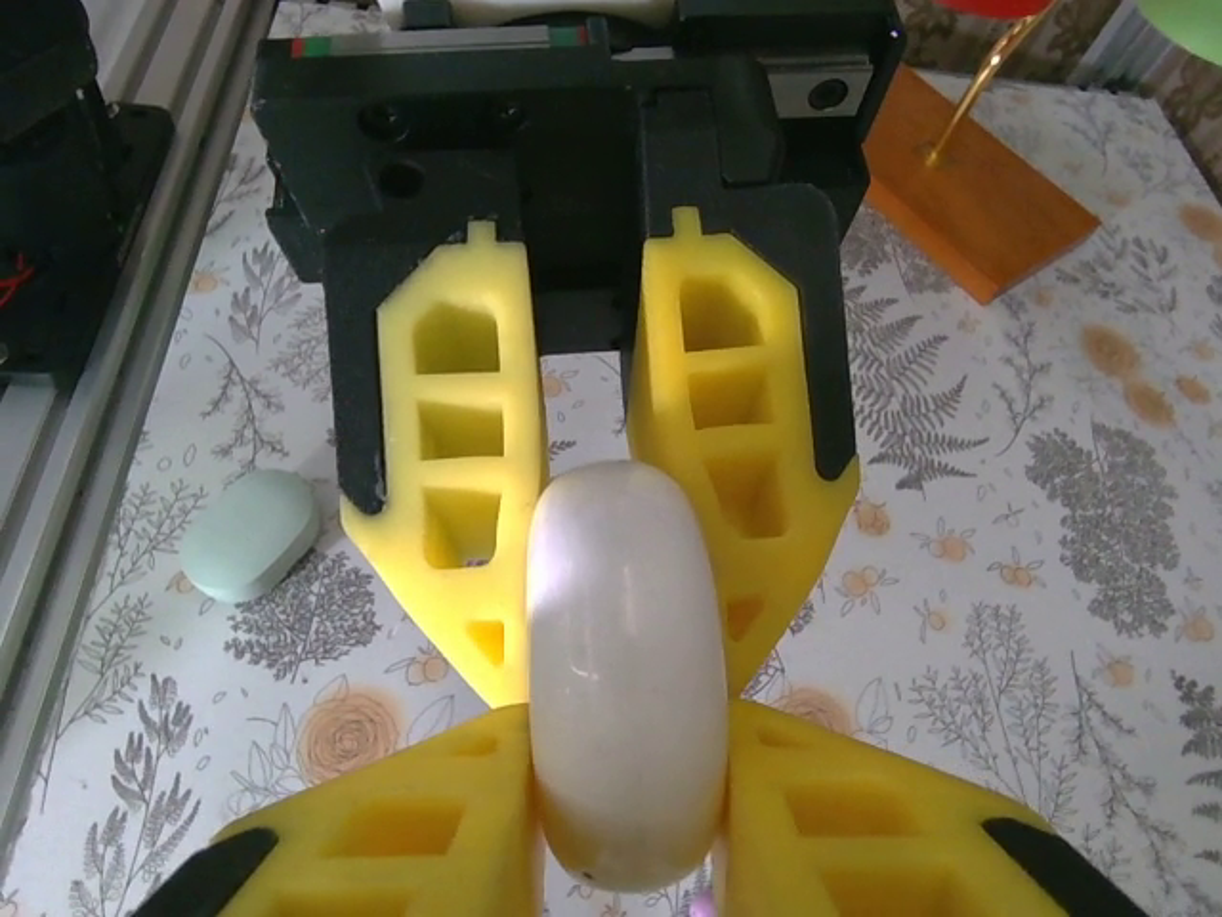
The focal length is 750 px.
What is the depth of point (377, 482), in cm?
9.3
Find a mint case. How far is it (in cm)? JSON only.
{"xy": [252, 535], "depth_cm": 30.9}
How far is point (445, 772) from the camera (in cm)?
7.3
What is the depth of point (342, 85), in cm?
9.6
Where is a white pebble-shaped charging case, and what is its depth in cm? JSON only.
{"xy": [627, 669], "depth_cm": 7.3}
